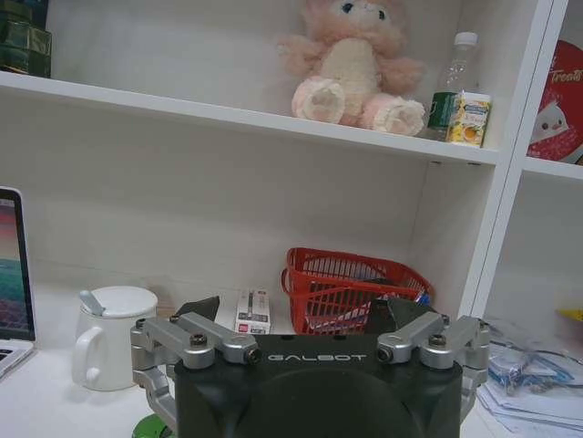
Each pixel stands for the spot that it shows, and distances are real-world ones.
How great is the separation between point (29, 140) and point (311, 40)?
0.584m

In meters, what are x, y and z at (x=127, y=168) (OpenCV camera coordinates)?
(-0.324, -0.107, 0.718)

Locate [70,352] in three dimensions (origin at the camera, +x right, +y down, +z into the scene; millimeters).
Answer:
(-285, 173, 465)

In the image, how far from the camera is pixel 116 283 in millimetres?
702

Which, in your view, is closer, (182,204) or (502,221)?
(502,221)

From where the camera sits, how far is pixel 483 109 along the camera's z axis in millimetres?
510

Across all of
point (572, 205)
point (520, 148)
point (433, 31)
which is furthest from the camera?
point (572, 205)

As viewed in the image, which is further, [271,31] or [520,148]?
[271,31]

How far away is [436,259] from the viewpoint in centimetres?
61.8

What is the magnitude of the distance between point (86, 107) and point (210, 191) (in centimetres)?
28.7

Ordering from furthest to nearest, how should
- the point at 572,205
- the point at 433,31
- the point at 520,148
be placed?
the point at 572,205 > the point at 433,31 > the point at 520,148

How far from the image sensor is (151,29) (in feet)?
2.199

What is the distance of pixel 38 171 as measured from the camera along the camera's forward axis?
71.8 cm

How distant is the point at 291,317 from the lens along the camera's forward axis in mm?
661

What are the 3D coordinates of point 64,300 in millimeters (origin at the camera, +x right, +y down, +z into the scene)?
(-378, 135, 600)

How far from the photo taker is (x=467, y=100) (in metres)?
0.510

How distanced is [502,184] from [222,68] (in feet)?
1.718

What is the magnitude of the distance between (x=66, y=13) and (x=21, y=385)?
2.120 feet

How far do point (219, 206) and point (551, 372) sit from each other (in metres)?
0.638

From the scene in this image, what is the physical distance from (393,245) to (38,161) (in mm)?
746

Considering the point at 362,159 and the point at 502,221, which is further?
the point at 362,159

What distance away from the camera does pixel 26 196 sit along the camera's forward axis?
2.385ft

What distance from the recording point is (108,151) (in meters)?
0.712
